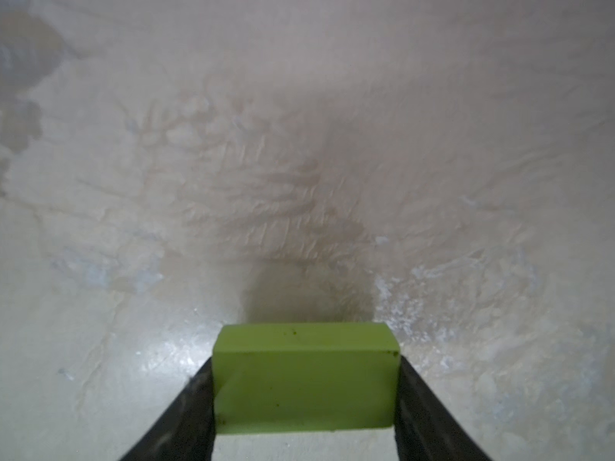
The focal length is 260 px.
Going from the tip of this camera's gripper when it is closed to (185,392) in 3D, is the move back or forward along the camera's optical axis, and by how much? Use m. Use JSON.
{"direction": "back", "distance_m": 0.019}

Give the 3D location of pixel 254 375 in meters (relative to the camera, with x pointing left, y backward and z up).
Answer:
(0.017, -0.082, -0.043)

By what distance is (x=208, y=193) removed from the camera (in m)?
0.103

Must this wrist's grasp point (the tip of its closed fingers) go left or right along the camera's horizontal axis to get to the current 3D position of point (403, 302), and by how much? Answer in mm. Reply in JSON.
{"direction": "right", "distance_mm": 43}

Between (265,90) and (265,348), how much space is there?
86mm

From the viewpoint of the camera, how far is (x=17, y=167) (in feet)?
0.326

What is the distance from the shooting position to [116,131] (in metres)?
0.098

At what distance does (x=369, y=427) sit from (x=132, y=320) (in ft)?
0.334

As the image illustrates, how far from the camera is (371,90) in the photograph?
0.098 metres

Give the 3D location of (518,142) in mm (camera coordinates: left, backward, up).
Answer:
(-83, -103, 33)

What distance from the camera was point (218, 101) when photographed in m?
0.097

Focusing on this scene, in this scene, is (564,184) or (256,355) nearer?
(256,355)

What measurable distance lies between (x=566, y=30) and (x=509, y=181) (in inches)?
2.13

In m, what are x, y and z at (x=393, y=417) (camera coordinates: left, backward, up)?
(-0.028, -0.087, -0.058)

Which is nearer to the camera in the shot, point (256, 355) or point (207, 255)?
point (256, 355)

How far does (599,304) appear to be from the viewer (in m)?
0.115

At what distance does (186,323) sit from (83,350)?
0.047 metres

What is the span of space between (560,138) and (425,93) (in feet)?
0.188

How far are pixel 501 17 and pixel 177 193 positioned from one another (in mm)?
137

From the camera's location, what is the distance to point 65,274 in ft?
0.350

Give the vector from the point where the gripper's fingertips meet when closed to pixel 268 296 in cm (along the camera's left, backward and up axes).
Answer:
(1.5, -1.5, 2.3)

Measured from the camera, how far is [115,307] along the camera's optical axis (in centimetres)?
11.0

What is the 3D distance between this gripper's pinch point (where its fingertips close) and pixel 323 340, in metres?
0.019

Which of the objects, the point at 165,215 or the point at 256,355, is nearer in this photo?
the point at 256,355

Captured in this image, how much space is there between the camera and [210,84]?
0.096m
